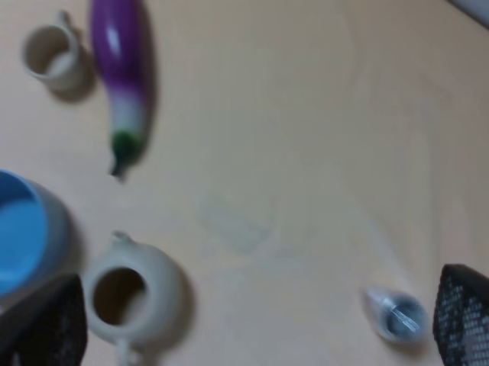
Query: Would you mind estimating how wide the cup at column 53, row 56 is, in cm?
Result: 5.3 cm
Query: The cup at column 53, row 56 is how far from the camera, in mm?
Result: 465 mm
